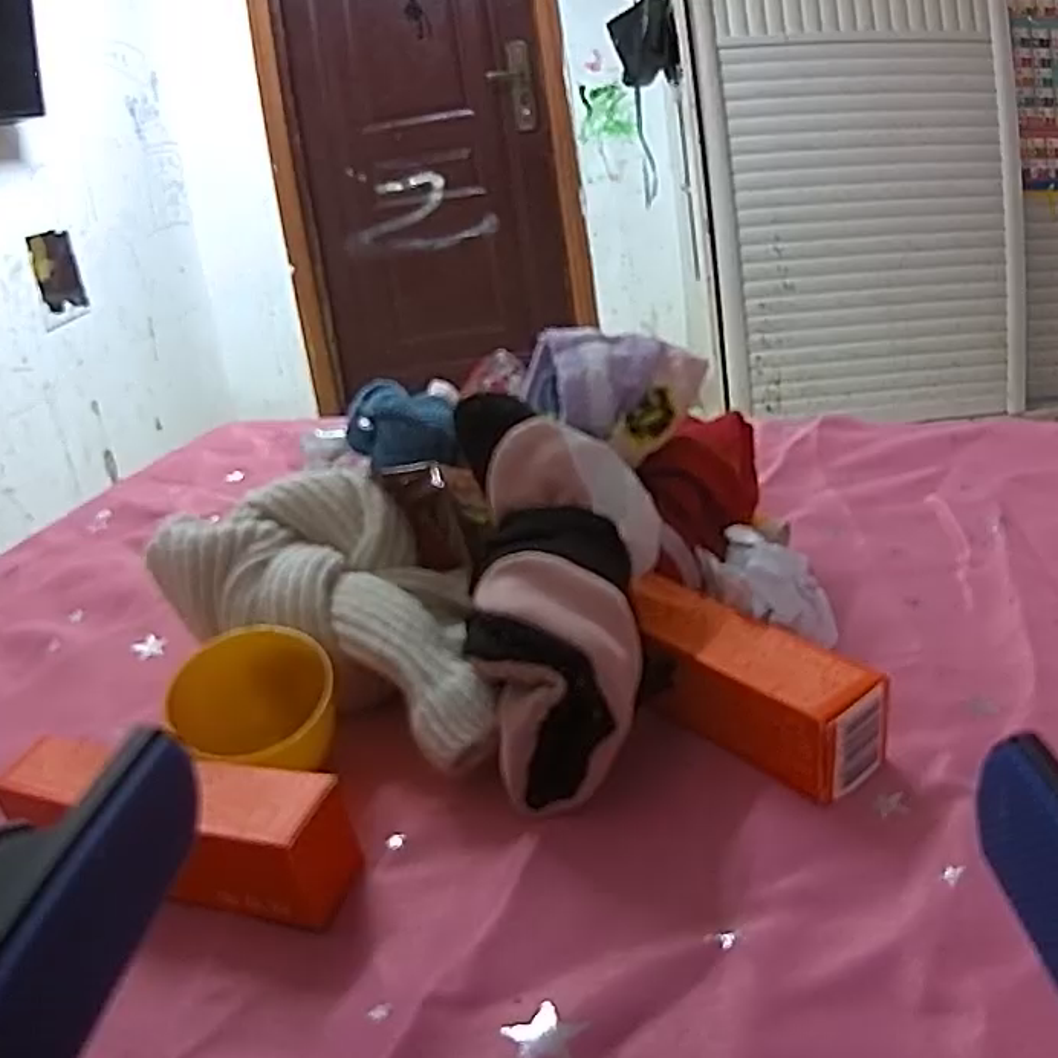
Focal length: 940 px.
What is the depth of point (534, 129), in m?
2.634
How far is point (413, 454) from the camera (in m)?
0.277
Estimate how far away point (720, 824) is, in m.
0.191
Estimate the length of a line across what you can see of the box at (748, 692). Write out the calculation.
Real size: about 3.0 cm
Edge pixels: (724, 746), (777, 629)
Apparent size = sqrt((777 - 724)^2 + (746 - 629)^2) = 128 px
